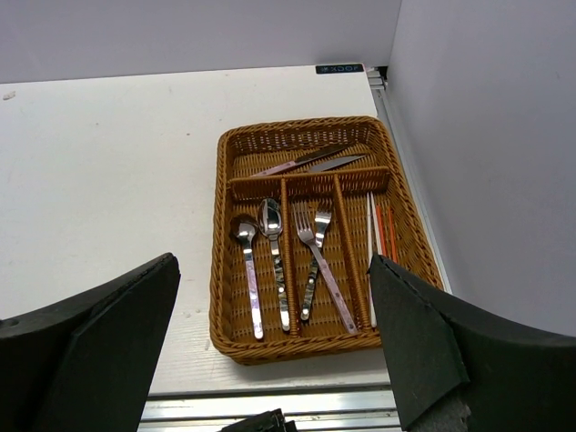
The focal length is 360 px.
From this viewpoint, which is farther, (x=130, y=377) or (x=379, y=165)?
(x=379, y=165)

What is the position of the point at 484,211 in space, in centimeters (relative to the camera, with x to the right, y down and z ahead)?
(25.8, -0.6, 46.4)

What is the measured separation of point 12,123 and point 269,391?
30.79 inches

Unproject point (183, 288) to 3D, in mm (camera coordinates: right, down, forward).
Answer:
(-156, 109, 530)

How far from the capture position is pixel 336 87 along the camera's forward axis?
0.785 m

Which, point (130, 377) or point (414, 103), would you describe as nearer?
point (130, 377)

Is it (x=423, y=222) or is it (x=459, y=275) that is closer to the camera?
(x=459, y=275)

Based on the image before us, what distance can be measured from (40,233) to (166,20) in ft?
1.626

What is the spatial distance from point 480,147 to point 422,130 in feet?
0.642

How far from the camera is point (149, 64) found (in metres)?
0.827

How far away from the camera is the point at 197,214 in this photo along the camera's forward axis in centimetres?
60.8

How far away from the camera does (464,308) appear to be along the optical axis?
3.52 inches

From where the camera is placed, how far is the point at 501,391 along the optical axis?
0.060m

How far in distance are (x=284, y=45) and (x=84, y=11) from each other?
16.50 inches

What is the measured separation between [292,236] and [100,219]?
1.098 ft

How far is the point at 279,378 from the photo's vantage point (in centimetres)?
45.0

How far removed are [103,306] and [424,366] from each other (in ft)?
0.274

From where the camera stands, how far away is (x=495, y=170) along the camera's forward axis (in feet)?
1.434

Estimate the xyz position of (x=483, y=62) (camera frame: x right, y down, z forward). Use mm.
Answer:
(250, -196, 453)

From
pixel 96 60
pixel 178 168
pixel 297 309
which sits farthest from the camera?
pixel 96 60

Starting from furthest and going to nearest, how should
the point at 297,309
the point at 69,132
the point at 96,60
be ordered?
the point at 96,60 → the point at 69,132 → the point at 297,309

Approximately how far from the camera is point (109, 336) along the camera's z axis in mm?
92

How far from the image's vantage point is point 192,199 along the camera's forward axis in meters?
0.626
